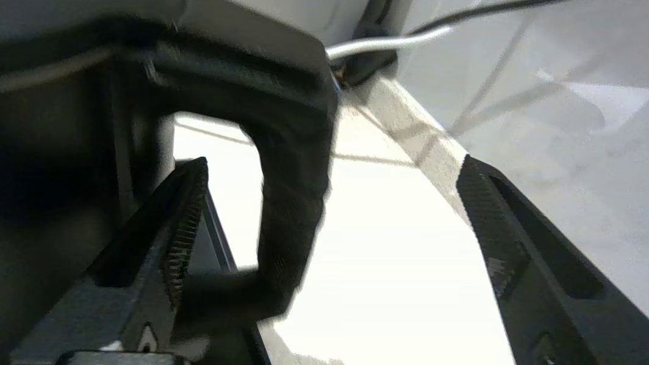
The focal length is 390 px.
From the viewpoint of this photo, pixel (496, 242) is 101 mm away.
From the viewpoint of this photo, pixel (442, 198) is 424 mm away.
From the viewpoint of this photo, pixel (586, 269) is 84 mm away.
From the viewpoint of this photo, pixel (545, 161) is 351 mm away.
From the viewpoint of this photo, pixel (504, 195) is 107 mm away.
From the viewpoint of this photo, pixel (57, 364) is 56 mm away.
